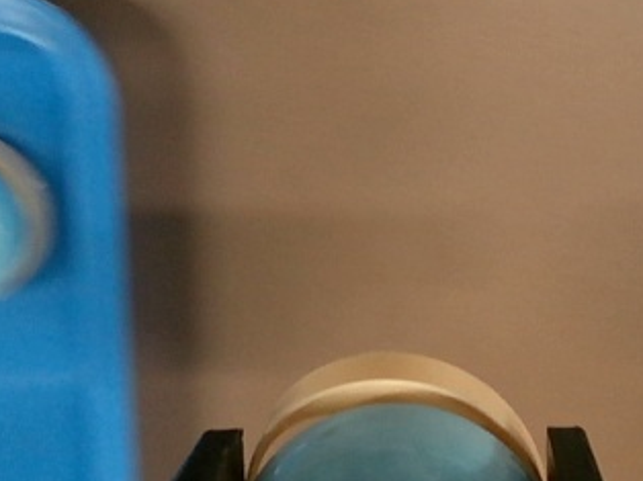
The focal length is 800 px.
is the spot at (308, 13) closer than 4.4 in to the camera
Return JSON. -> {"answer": false}
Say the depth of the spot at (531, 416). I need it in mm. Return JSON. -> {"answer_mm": 324}
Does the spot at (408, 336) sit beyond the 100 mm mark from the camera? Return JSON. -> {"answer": true}
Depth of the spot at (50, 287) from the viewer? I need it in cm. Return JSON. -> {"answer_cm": 32.2}
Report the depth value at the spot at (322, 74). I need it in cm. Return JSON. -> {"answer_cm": 28.2}
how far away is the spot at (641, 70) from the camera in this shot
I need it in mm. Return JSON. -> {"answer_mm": 267}
